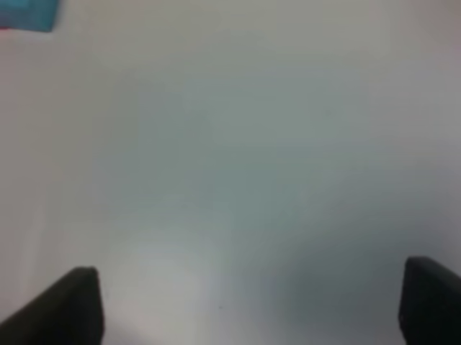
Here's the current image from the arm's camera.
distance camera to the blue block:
343mm
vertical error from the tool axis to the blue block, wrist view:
up 60mm
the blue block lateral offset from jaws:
left 164mm
